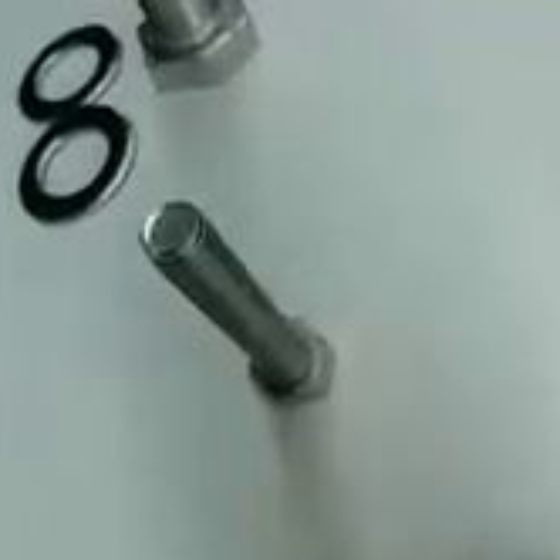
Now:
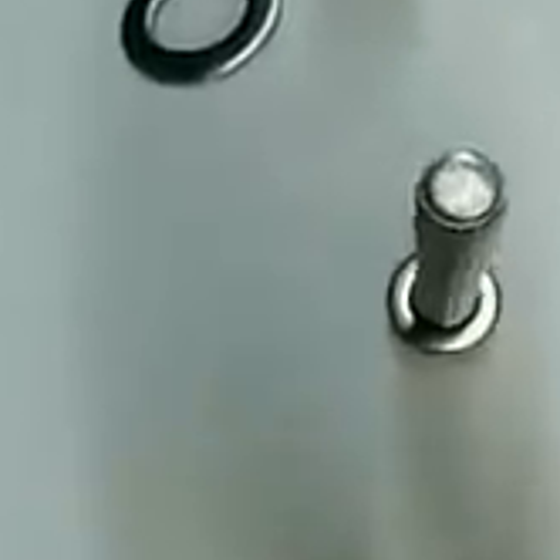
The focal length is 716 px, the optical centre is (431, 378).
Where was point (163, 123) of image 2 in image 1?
[59, 256]
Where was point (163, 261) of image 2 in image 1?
[75, 365]
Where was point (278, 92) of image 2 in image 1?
[144, 211]
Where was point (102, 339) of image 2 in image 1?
[38, 438]
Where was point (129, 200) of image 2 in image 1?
[44, 324]
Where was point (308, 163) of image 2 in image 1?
hidden
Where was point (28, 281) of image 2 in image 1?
out of view
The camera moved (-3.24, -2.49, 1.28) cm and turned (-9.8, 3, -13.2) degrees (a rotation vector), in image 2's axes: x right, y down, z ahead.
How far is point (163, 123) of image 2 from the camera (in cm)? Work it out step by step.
Same point in image 1: (59, 256)
Lens distortion: too large to triangulate
Estimated depth ≈ 13.1 cm
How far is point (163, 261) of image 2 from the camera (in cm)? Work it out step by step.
Same point in image 1: (75, 365)
Lens distortion: too large to triangulate
Estimated depth ≈ 12.8 cm
